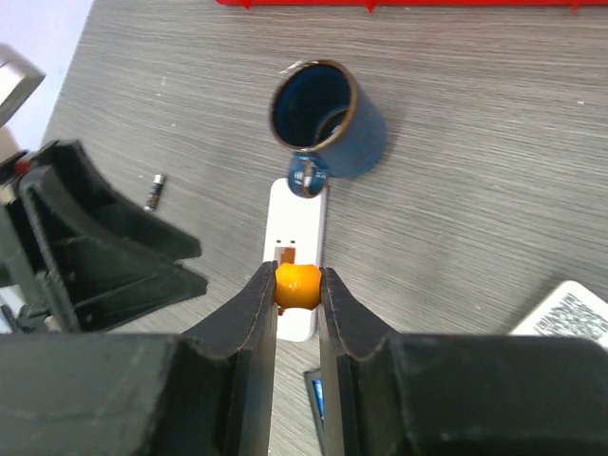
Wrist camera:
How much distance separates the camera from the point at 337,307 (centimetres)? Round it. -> 10 cm
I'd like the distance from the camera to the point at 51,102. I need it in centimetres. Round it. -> 59 cm
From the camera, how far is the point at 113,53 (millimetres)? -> 515 mm
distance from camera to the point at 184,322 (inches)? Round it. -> 14 in
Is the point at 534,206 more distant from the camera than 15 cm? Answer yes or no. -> yes
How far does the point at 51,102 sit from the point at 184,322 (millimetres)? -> 466 mm
